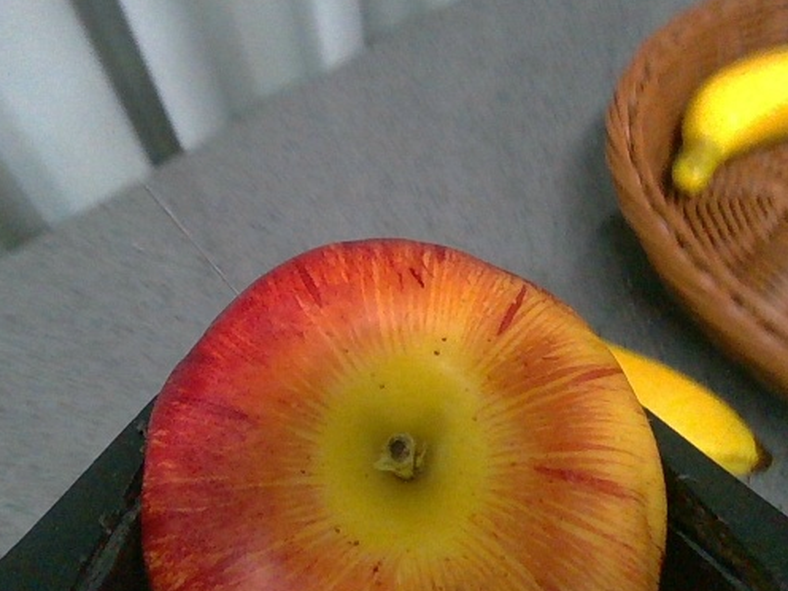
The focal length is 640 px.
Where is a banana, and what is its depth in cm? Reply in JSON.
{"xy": [764, 99], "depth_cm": 28.0}
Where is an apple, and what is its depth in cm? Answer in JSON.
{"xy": [397, 444], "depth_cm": 7.0}
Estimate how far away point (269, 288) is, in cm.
7.7
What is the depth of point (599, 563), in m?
0.062
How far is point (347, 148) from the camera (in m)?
0.384
